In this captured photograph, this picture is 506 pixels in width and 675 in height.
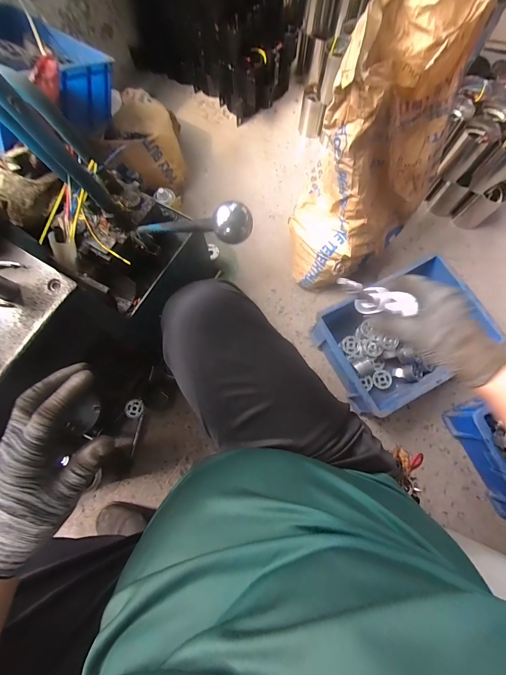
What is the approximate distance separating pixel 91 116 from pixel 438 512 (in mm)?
1349

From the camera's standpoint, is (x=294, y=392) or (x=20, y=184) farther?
(x=20, y=184)

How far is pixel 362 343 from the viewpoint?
816mm

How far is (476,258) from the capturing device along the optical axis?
95.3 centimetres

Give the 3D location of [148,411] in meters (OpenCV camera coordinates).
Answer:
(-0.292, 0.208, 0.808)

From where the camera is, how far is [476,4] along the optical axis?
51.4cm

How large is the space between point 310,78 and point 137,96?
0.676m

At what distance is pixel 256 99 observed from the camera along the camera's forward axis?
105.4cm

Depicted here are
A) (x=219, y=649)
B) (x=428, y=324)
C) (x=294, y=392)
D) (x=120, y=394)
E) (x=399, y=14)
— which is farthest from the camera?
(x=120, y=394)

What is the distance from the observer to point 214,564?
244 mm

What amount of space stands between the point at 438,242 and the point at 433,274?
0.246m

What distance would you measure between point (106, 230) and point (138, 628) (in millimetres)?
593

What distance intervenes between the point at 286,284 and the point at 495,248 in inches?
27.74

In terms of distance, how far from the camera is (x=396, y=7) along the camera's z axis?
52.0cm

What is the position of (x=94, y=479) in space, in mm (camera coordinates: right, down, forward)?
(-361, 325, 660)

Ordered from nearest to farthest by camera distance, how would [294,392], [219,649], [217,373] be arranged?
1. [219,649]
2. [217,373]
3. [294,392]

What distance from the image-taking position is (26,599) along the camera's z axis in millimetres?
339

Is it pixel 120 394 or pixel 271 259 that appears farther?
pixel 271 259

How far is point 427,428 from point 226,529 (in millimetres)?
749

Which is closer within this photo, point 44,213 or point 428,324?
point 428,324

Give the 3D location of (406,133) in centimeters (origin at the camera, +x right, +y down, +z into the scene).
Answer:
(33.3, -44.1, 62.5)

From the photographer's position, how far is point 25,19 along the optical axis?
670mm

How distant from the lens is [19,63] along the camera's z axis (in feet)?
1.982
